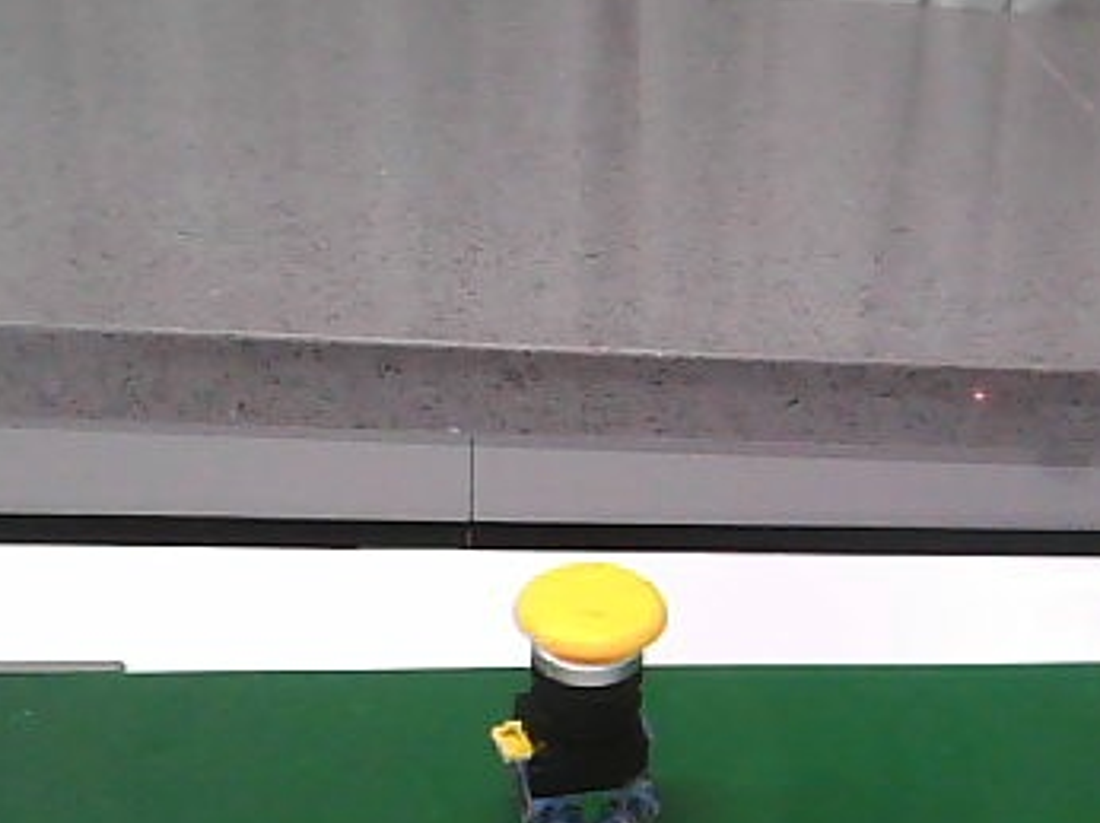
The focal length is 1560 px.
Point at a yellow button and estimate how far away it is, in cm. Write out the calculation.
Location: (592, 611)
Endpoints: (516, 614), (666, 614)
Size in pixels = 666 - 516 = 150 px
True size ≈ 3.7 cm
Depth = focal length · true size / size in pixels = 1560 · 3.7 / 150 = 38.5 cm
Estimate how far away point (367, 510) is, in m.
0.655
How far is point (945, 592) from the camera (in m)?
0.661
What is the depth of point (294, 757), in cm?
43.7
